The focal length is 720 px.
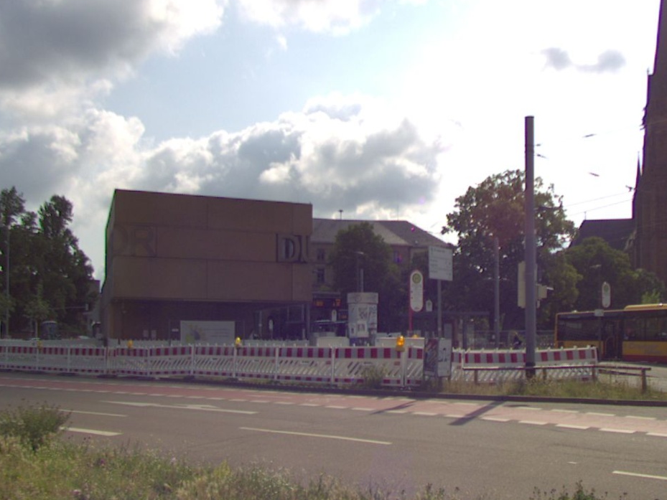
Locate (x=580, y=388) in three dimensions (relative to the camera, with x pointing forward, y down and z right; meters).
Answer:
(16.30, 3.14, 5.77)

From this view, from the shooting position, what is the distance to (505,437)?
1013cm

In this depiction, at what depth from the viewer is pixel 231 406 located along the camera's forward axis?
587 inches

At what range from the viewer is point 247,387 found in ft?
65.7

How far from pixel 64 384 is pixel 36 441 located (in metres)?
15.8

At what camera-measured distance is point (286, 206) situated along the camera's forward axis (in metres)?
34.7

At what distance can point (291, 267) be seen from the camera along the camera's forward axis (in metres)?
34.4

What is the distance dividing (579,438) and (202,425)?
19.9 feet

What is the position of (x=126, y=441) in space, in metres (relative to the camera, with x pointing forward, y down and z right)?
(10.50, 2.74, -3.06)

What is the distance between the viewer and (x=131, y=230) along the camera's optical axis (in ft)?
106

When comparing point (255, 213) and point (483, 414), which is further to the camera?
point (255, 213)

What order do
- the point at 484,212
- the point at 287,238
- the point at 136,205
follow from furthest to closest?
1. the point at 484,212
2. the point at 287,238
3. the point at 136,205

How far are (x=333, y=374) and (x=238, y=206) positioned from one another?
17068 mm

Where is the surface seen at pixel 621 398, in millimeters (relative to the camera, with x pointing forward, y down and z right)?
(14833, 3075, 6145)

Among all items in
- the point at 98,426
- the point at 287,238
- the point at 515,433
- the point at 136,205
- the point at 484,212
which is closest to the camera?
the point at 515,433

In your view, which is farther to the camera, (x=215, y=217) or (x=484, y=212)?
(x=484, y=212)

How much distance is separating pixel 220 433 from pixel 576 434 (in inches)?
211

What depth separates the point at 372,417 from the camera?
12.5m

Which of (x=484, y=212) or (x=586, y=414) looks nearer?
(x=586, y=414)

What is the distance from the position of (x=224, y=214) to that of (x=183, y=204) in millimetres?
1891

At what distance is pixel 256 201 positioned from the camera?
34.3m

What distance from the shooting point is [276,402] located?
1571 centimetres

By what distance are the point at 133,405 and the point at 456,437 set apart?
8092 mm
